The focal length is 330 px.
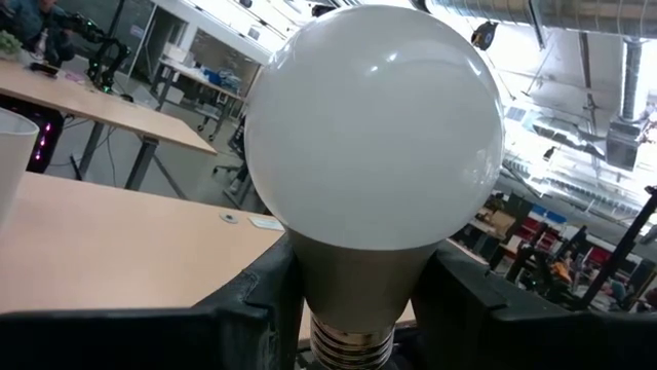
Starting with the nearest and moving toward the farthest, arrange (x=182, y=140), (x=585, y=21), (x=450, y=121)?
(x=450, y=121) → (x=182, y=140) → (x=585, y=21)

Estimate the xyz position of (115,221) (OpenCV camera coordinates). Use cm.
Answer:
(-57.6, 9.0, 88.1)

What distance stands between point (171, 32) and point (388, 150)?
489.4 centimetres

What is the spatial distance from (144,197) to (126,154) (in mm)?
1875

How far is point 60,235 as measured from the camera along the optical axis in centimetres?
72.7

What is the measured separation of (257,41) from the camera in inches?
177.30

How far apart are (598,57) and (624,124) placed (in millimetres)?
940

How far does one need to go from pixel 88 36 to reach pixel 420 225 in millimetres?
2901

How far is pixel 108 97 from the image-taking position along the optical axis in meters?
2.06

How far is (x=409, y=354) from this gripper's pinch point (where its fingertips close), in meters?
0.28

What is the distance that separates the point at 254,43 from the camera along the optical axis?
4.49m

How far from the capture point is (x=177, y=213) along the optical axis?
43.31 inches

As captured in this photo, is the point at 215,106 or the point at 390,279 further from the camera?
the point at 215,106

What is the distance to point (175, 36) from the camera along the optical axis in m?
4.12

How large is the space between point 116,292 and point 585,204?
17.500 feet

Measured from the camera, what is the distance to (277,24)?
14.982ft

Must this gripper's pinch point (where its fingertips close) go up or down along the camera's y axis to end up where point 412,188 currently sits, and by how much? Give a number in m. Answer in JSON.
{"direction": "up", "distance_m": 0.019}

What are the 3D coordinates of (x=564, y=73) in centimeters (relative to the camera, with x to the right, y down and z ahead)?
(257.3, -125.9, 363.3)

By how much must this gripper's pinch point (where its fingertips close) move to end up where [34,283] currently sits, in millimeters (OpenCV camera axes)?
(-536, 150, 473)

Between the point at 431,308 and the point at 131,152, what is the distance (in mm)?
3062

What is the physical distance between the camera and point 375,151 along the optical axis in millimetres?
61

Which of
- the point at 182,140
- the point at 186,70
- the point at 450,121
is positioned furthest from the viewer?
the point at 186,70

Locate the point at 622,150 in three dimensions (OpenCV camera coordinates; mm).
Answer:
(3383, -429, 3816)

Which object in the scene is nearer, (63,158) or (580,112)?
(63,158)

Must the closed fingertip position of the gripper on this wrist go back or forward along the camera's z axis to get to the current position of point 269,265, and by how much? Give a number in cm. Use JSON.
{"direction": "back", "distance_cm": 3.3}

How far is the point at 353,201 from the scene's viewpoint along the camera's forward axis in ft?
0.21
